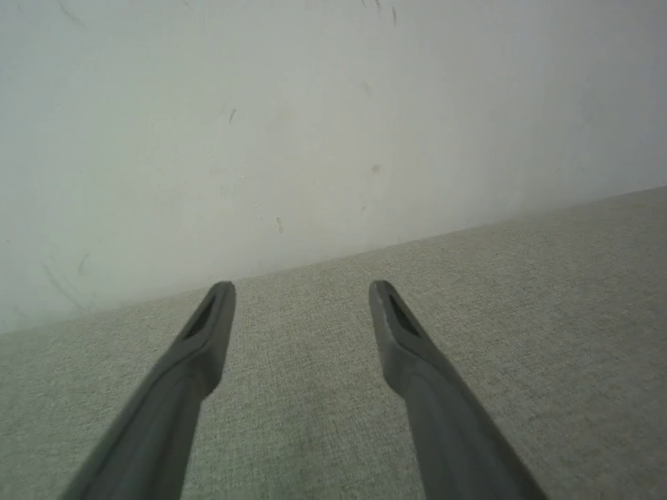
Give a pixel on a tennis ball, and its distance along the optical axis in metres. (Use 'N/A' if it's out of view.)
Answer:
N/A
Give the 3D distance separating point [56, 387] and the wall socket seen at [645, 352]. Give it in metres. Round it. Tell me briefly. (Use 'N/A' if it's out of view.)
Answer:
N/A
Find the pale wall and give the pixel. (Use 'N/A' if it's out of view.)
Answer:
[218, 139]
